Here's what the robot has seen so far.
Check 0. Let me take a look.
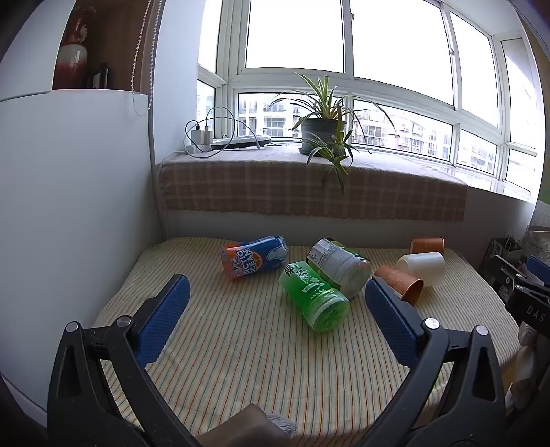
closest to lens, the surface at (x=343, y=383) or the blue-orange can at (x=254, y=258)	surface at (x=343, y=383)
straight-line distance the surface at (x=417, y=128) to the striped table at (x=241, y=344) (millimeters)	1576
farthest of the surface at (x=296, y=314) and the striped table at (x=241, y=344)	surface at (x=296, y=314)
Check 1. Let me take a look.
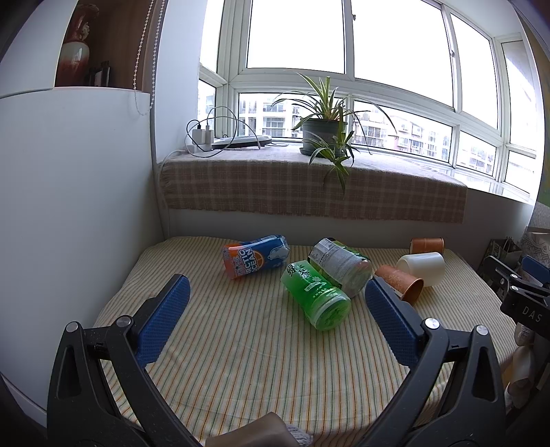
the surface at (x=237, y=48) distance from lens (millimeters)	961
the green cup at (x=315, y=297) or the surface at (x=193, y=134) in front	green cup at (x=315, y=297)
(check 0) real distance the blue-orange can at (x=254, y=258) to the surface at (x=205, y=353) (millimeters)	197
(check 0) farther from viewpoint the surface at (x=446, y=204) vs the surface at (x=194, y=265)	surface at (x=446, y=204)
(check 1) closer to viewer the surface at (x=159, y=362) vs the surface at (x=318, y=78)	surface at (x=159, y=362)
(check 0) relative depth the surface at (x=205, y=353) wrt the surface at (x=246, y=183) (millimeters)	-276
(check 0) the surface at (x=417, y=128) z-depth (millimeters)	1136
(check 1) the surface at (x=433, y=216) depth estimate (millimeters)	518
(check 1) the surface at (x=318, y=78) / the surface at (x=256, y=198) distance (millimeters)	968
